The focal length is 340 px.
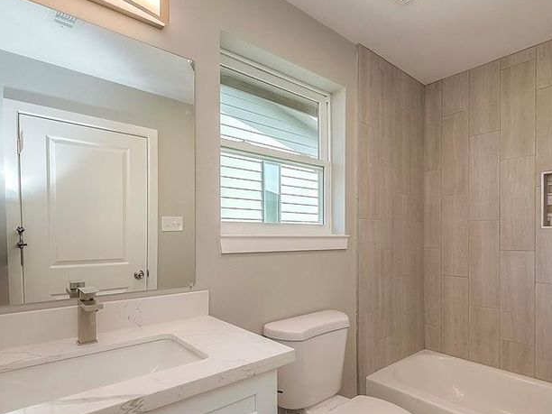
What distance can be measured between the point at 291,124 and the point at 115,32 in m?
0.97

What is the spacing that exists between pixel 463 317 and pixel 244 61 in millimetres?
2163

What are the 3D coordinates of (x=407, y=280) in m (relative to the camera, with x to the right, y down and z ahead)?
(0.95, 0.53, 2.32)

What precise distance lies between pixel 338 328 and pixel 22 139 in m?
1.41

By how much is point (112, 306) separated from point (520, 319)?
2.24 m

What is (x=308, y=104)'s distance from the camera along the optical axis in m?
2.07

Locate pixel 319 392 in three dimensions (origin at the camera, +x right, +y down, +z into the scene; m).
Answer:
(0.21, 0.88, 1.55)

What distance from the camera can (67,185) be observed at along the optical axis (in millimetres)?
1165

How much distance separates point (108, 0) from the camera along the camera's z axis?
4.04ft

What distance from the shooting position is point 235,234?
1676 mm

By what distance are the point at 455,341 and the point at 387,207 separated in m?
1.11

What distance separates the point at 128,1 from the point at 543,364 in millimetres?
2726

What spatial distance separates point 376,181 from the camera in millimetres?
2128

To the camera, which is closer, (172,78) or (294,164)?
(172,78)

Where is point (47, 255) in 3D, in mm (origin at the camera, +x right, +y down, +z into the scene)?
(-690, 153, 1136)

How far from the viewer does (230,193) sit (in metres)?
1.70

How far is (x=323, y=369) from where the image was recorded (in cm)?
156

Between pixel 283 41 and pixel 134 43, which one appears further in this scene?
pixel 283 41

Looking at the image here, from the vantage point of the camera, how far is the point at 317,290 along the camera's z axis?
181cm

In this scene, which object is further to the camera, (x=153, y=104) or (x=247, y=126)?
(x=247, y=126)

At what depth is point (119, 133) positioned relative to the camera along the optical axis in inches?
49.9
